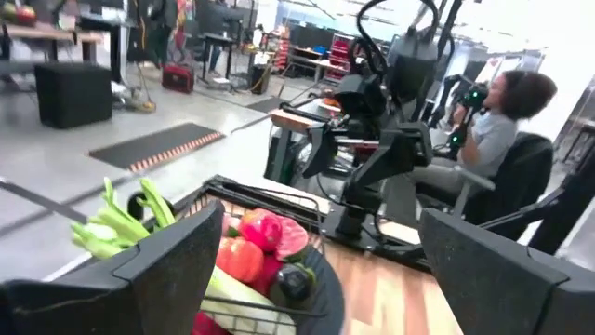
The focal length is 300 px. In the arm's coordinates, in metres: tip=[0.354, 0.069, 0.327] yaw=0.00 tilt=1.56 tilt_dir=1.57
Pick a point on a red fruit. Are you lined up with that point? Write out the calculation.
Red fruit: pixel (261, 231)
Where the gripper would land if it went straight down: below the image
Gap right in the image ~ -0.028 m
Gap up in the image ~ 0.305 m
Image right, in the arm's axes = (cos(yaw), sin(yaw)) = (cos(0.00), sin(0.00)) = (1.000, 0.000)
Image up, in the arm's axes = (-sin(yaw), cos(yaw)) = (0.000, 1.000)
Move = gap right * image right + gap up * image up = -0.028 * (1.000, 0.000) + 0.305 * (0.000, 1.000) = (-0.028, 0.305) m
New position = tip + move = (0.354, 0.069) + (-0.028, 0.305) = (0.326, 0.374) m
Length of the move = sqrt((-0.028)**2 + 0.305**2) = 0.306 m
Lined up (within 0.02 m)? 0.306 >= 0.02, so no
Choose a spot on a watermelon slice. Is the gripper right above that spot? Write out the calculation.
Watermelon slice: pixel (292, 246)
Where the gripper would land if it went straight down: below the image
Gap right in the image ~ 0.024 m
Gap up in the image ~ 0.315 m
Image right, in the arm's axes = (cos(yaw), sin(yaw)) = (cos(0.00), sin(0.00)) = (1.000, 0.000)
Image up, in the arm's axes = (-sin(yaw), cos(yaw)) = (0.000, 1.000)
Move = gap right * image right + gap up * image up = 0.024 * (1.000, 0.000) + 0.315 * (0.000, 1.000) = (0.024, 0.315) m
New position = tip + move = (0.354, 0.069) + (0.024, 0.315) = (0.378, 0.384) m
Length of the move = sqrt(0.024**2 + 0.315**2) = 0.316 m
Lined up (within 0.02 m)? 0.316 >= 0.02, so no
